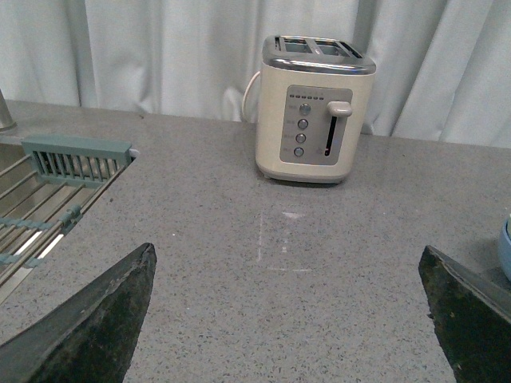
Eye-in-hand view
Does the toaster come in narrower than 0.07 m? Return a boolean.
false
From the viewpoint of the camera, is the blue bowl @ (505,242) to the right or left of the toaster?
right
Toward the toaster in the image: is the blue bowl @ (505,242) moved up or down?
up
